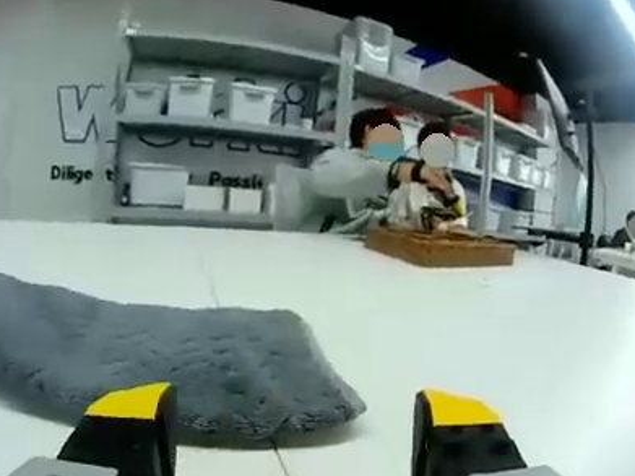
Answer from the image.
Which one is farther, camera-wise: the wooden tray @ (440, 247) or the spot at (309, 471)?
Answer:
the wooden tray @ (440, 247)
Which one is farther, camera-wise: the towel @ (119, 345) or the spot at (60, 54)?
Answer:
the spot at (60, 54)
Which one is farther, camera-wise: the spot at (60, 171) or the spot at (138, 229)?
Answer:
the spot at (60, 171)
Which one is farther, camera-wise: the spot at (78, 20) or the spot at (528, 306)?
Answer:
the spot at (78, 20)
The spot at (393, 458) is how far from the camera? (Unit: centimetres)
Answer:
14.8 cm
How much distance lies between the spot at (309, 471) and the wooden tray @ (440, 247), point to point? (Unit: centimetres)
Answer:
61.1 cm
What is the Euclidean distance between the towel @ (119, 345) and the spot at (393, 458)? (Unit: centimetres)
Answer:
19.4 cm
